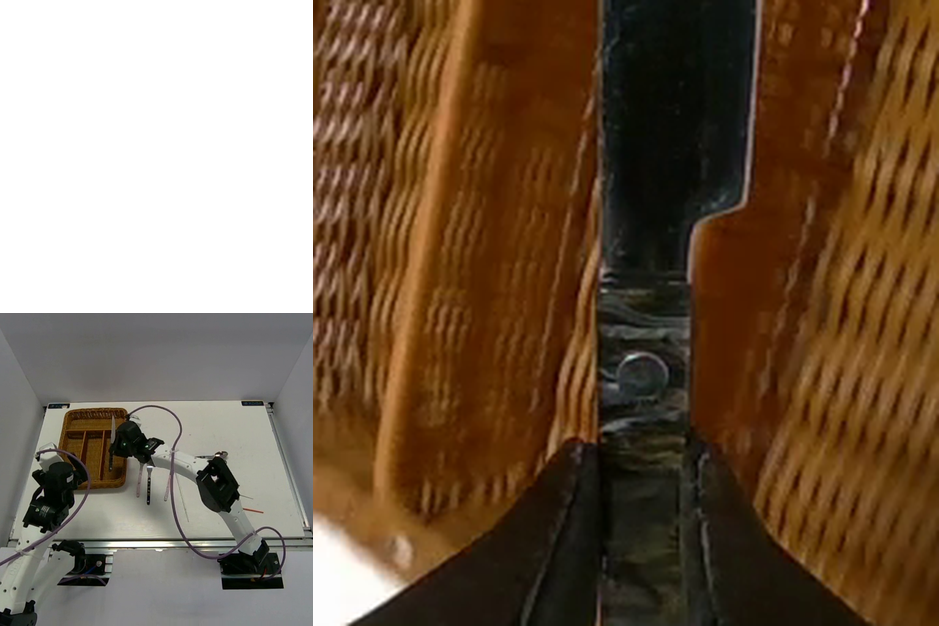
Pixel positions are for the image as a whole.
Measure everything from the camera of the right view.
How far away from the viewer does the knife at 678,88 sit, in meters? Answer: 0.116 meters
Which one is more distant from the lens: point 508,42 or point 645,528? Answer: Point 508,42
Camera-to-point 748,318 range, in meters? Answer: 0.256 meters
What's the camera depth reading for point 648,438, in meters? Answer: 0.130 meters
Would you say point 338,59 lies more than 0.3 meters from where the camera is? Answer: Yes
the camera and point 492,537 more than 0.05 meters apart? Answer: Yes
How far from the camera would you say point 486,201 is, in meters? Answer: 0.294 meters
